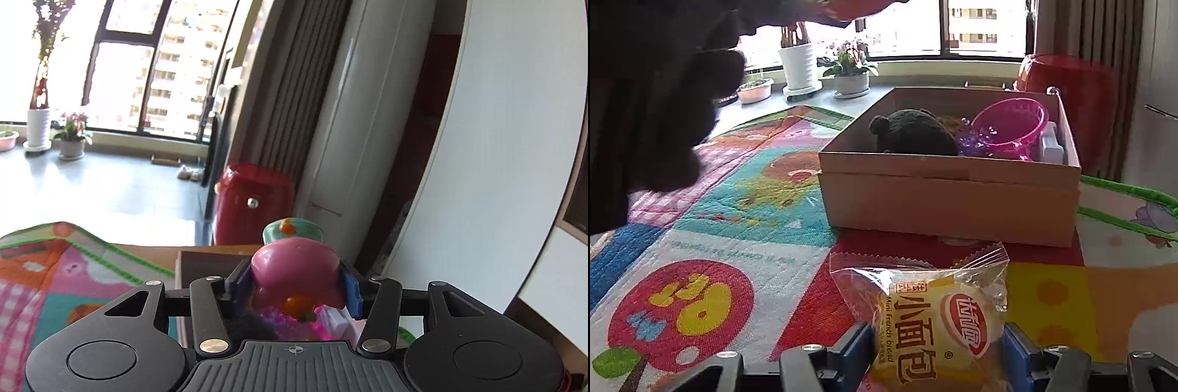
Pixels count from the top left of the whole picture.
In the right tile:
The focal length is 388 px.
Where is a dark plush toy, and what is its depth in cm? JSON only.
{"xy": [913, 132], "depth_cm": 31.6}
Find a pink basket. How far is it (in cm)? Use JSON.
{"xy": [1012, 122], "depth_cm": 37.9}
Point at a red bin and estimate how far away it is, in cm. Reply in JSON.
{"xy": [1074, 96], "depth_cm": 79.6}
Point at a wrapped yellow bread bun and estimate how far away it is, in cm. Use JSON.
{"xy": [934, 335], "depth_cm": 11.9}
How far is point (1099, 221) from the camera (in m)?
0.31
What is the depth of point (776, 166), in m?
0.43
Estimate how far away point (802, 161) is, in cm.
43.1
